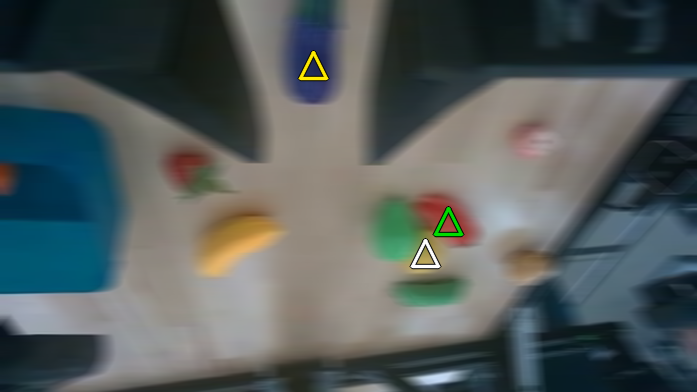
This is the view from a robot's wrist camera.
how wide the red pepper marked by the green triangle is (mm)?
34 mm
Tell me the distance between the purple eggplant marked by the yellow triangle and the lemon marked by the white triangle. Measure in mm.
234 mm
